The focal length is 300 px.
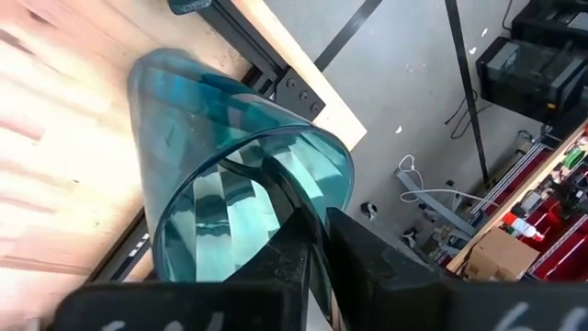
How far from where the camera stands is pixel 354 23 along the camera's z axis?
4.321 feet

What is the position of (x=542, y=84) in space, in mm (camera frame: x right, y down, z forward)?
(1505, -497, 1775)

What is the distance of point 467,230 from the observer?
6.651 ft

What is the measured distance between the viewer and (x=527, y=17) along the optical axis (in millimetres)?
1910

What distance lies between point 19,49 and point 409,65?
176.4cm

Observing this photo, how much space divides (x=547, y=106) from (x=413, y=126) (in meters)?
0.831

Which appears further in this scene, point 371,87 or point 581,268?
point 581,268

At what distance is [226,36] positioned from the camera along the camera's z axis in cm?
21.5

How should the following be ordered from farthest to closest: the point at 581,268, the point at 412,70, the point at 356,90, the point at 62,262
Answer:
the point at 581,268 > the point at 412,70 > the point at 356,90 > the point at 62,262

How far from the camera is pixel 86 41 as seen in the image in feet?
0.614

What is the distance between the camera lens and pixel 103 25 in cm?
18.7

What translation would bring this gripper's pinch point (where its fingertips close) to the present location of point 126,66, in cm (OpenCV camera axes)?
(-12.5, -8.8, 9.6)

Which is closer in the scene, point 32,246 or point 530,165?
point 32,246

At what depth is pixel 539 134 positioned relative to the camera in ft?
11.159

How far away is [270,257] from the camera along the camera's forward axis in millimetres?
68

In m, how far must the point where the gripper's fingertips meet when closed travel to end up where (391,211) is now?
2.591

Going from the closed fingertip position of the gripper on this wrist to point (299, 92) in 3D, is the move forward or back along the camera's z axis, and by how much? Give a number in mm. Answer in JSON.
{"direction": "forward", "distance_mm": 160}

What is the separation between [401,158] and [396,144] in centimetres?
18.1

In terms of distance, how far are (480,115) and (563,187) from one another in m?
0.770

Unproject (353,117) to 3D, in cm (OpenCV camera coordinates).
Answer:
(7.6, -6.1, 36.8)

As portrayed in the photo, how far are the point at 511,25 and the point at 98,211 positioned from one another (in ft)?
8.430

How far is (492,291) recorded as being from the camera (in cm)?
3.4

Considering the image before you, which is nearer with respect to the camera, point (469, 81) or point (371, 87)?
point (371, 87)

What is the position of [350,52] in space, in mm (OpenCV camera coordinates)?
(275, -531, 1387)

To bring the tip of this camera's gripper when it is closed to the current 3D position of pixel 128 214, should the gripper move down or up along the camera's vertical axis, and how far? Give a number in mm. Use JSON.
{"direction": "down", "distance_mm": 24}

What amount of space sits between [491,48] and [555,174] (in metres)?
0.926

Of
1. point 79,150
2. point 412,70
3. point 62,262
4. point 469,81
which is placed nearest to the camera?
point 79,150
